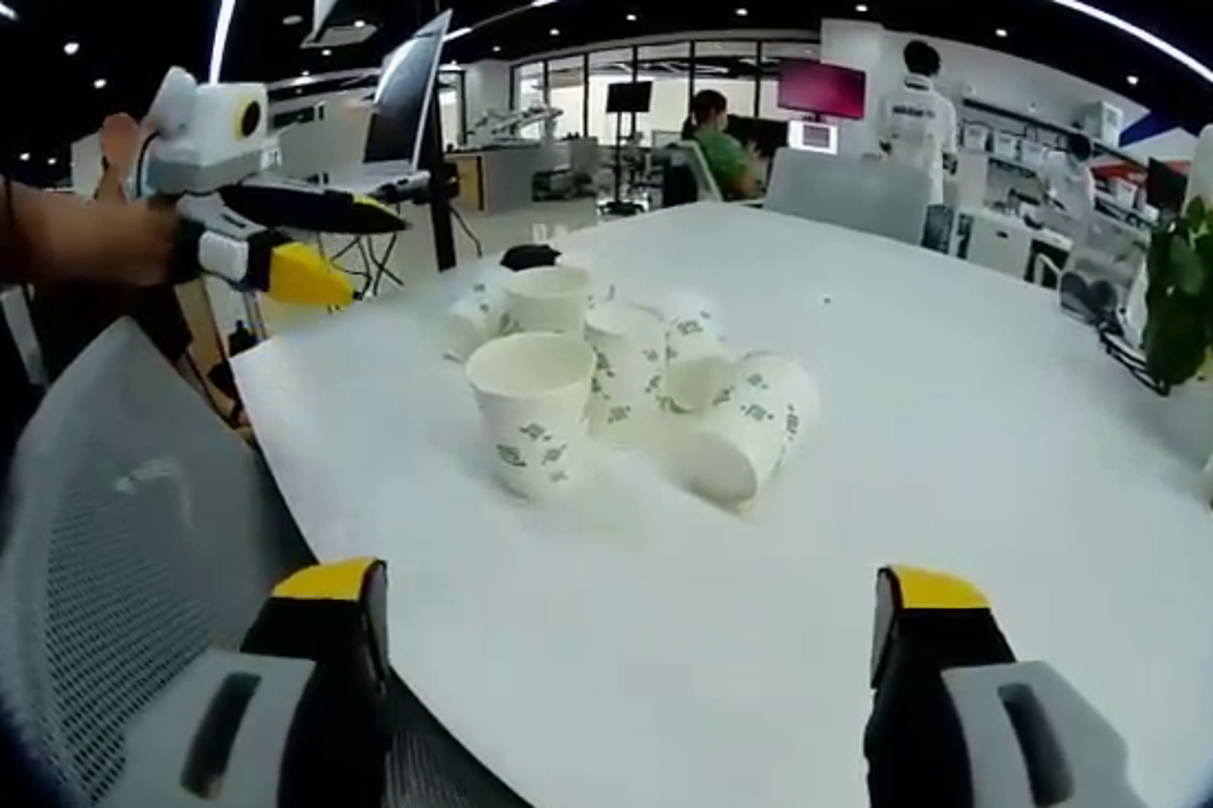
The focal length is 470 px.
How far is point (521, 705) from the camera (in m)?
0.154
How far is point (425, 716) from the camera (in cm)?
14.6
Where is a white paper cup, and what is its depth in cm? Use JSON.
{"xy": [541, 310], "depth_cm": 35.4}
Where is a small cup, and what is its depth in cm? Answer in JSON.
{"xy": [697, 354], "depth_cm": 33.7}
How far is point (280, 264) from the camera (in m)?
0.146
